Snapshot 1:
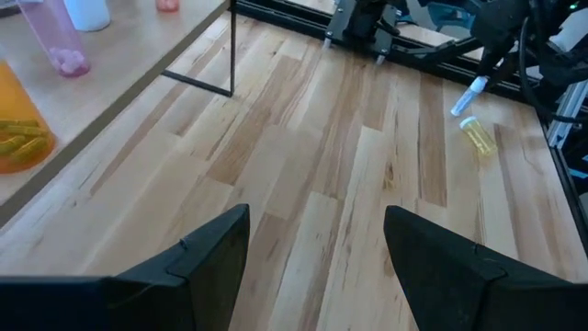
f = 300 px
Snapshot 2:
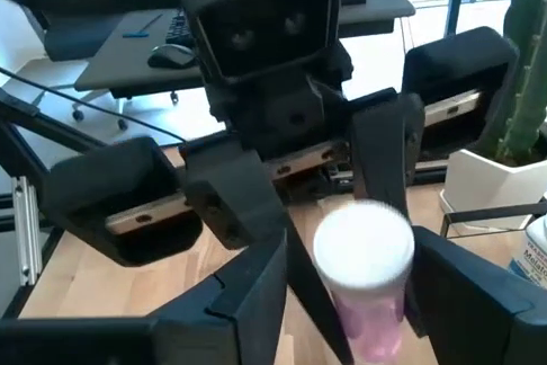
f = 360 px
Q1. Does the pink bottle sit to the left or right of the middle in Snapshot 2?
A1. Right

